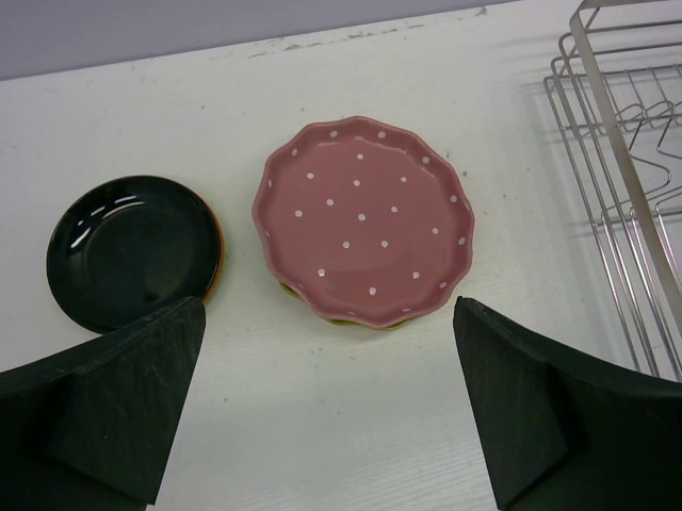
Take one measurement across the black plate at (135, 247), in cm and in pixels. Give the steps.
Physical span ≈ 15.1 cm
Edge pixels: (48, 278), (214, 219)
Span in pixels = √((214 - 48)² + (278 - 219)²) = 176 px
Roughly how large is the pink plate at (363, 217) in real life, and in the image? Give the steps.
Physical span ≈ 19.0 cm
Edge pixels: (279, 148), (449, 295)
Span in pixels = √((449 - 279)² + (295 - 148)²) = 225 px
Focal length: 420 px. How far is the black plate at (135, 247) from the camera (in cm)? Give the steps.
Depth = focal length · physical span / span in pixels = 420 · 15.1 / 176 = 36.0 cm
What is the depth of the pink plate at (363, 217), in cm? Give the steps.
Depth = focal length · physical span / span in pixels = 420 · 19.0 / 225 = 35.5 cm
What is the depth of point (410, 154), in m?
0.39
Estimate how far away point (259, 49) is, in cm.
45.8
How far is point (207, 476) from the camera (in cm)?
35.1
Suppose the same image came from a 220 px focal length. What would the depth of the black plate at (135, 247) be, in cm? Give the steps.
Depth = focal length · physical span / span in pixels = 220 · 15.1 / 176 = 18.9 cm
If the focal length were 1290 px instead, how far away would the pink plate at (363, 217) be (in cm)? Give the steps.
Depth = focal length · physical span / span in pixels = 1290 · 19.0 / 225 = 108.9 cm
